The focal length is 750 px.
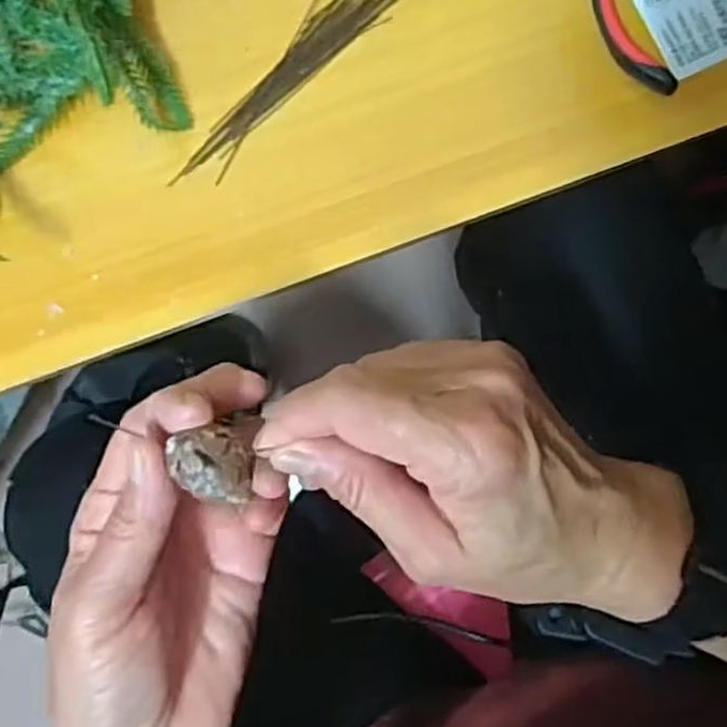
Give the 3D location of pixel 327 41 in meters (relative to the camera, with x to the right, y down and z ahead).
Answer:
(-0.017, -0.149, 0.330)

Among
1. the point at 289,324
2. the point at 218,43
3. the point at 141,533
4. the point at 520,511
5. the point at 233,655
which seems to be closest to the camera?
the point at 520,511

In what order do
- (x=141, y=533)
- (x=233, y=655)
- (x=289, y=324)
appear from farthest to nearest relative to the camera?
(x=289, y=324) → (x=233, y=655) → (x=141, y=533)

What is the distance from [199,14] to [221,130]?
0.187 feet

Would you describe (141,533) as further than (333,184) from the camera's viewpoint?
No

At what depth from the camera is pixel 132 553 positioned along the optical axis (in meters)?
0.261

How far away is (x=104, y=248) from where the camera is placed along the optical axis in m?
0.344

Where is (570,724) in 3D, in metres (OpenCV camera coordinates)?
(0.091, 0.152, 0.343)

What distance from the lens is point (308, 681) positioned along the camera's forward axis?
464 mm

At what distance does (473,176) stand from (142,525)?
0.195 metres

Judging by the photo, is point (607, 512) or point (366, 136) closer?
point (607, 512)

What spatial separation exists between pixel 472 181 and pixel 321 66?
0.286ft

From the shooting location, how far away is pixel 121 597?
10.29 inches

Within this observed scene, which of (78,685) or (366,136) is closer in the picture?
(78,685)

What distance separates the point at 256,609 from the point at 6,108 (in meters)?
0.236

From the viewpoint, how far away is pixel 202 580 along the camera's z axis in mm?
295

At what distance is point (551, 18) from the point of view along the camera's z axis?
1.033 ft

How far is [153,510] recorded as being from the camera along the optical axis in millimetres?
256

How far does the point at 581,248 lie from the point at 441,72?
0.109 meters

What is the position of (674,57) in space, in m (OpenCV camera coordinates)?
(0.141, -0.139, 0.312)

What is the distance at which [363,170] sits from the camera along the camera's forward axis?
0.340 meters

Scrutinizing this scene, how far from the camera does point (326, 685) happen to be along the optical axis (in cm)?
46.4

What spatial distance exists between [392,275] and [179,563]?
557mm
